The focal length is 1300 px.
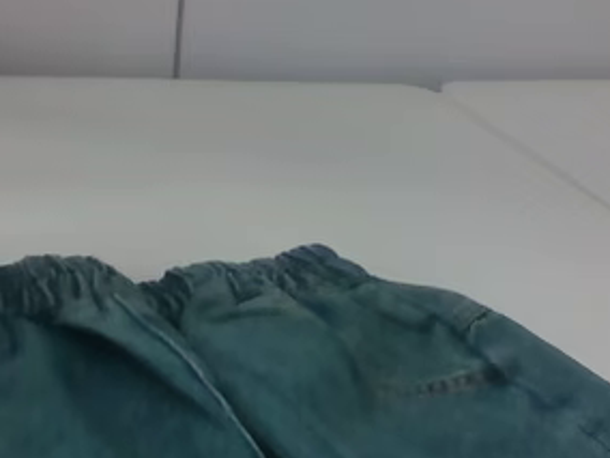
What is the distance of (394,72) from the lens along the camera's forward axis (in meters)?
1.009

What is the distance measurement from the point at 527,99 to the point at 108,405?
57.0 centimetres

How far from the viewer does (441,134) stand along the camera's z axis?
35.29 inches

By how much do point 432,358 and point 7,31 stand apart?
0.481 m

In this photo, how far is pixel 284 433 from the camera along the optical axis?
1.598ft

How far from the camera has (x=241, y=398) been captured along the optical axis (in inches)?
20.01

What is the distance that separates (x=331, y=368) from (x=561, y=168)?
363mm

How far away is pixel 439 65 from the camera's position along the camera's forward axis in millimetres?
1018

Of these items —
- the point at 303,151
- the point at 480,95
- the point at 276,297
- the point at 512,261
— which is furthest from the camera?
the point at 480,95

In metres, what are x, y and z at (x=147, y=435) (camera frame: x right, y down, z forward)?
(-0.060, 0.079, 0.490)

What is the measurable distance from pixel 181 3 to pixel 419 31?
0.185m

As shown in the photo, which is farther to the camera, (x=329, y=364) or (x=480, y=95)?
(x=480, y=95)

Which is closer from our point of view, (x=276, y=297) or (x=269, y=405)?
(x=269, y=405)

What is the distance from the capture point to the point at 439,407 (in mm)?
523

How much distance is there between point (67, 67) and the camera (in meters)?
0.934

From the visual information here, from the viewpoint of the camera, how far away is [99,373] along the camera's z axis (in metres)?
0.525

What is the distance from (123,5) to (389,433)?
20.09 inches

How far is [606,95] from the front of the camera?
1.030 metres

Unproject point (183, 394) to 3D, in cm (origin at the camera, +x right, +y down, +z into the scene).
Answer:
(-4.7, 6.5, 50.4)

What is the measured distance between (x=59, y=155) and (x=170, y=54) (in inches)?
7.99

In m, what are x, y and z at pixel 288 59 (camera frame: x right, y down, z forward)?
(-0.012, -0.125, 0.980)

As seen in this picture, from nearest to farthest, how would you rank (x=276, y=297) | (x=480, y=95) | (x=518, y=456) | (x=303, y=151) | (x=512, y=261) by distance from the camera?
(x=518, y=456) < (x=276, y=297) < (x=512, y=261) < (x=303, y=151) < (x=480, y=95)

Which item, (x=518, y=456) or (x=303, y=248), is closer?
(x=518, y=456)
